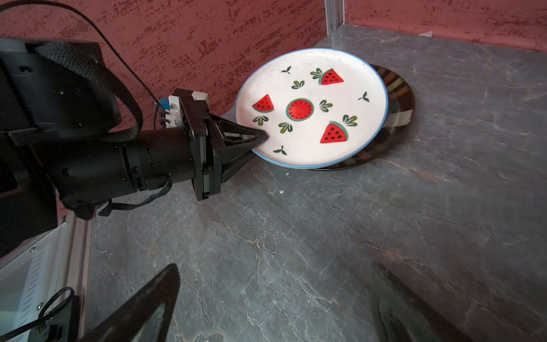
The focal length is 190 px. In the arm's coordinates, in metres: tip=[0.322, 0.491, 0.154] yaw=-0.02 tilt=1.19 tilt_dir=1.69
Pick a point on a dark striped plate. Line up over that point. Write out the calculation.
Dark striped plate: pixel (399, 91)
Where the gripper would land: (313, 308)
Offset right in the image: about 0.166 m
Offset up in the image: about 0.234 m
Image right, in the arm's axes = (cos(yaw), sin(yaw)) = (cos(-0.02), sin(-0.02)) = (1.000, -0.020)
Image up, in the arm's axes = (-sin(yaw), cos(yaw)) = (0.020, 1.000)
Move = offset right * image right + offset up * image up = 0.166 * (1.000, -0.020) + 0.234 * (0.020, 1.000) = (0.171, 0.231) m
New position = tip + move = (0.322, 0.491) + (0.171, 0.231) = (0.493, 0.722) m
Length of the move = sqrt(0.171^2 + 0.231^2) = 0.287 m
Lined up already (within 0.02 m)? 0.287 >= 0.02, so no
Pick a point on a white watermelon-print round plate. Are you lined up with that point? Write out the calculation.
White watermelon-print round plate: pixel (314, 96)
Where the gripper would land: (313, 308)
Offset right in the image: about 0.047 m
Offset up in the image: about 0.233 m
Image right, in the arm's axes = (cos(yaw), sin(yaw)) = (cos(-0.02), sin(-0.02)) = (1.000, -0.020)
Image up, in the arm's axes = (-sin(yaw), cos(yaw)) = (0.020, 1.000)
Move = offset right * image right + offset up * image up = 0.047 * (1.000, -0.020) + 0.233 * (0.020, 1.000) = (0.052, 0.232) m
New position = tip + move = (0.322, 0.491) + (0.052, 0.232) = (0.374, 0.723) m
Length of the move = sqrt(0.052^2 + 0.232^2) = 0.238 m
Lined up (within 0.02 m)? 0.238 >= 0.02, so no
